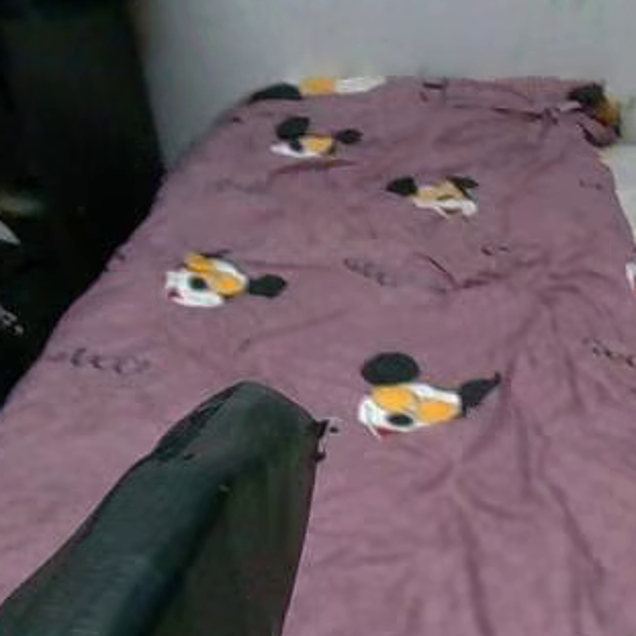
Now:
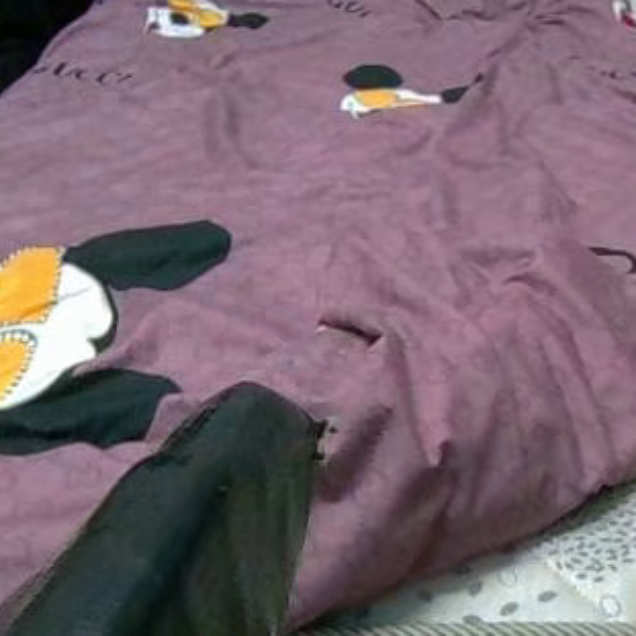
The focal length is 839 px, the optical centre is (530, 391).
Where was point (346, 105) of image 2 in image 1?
[364, 411]
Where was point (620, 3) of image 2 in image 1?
[633, 266]
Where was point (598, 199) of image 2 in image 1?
[625, 566]
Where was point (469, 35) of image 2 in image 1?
[485, 308]
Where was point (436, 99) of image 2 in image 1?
[454, 399]
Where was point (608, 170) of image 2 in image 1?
[634, 522]
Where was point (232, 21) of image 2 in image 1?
[250, 287]
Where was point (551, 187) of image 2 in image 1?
[577, 554]
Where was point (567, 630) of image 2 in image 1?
out of view
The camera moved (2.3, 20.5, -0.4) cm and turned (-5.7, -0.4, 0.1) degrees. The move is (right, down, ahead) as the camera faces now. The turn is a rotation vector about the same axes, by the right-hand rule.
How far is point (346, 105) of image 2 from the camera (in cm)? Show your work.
Match in image 1: (364, 411)
Lens distortion: small
With the camera's turn undone = (364, 411) rotated by (5.7, 0.4, -0.1) degrees = (370, 328)
Shift in y = 328 - 105 = 223 px
Pixels from centre = 328 - 391 = -63 px
Depth = (focal length * move down - pixels from centre * move ahead) / shift = (839 * 20.5 - (-63) * (-0.4)) / 223 = (17199.5 - 25.2) / 223 = 17174.3 / 223 = 77.0 cm
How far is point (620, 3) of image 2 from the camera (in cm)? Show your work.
Match in image 1: (633, 266)
Lens distortion: small
With the camera's turn undone = (633, 266) rotated by (5.7, 0.4, -0.1) degrees = (641, 179)
Shift in y = 179 - 3 = 176 px
Pixels from centre = 179 - 391 = -212 px
Depth = (focal length * move down - pixels from centre * move ahead) / shift = (839 * 20.5 - (-212) * (-0.4)) / 176 = (17199.5 - 84.8) / 176 = 17114.7 / 176 = 97.2 cm
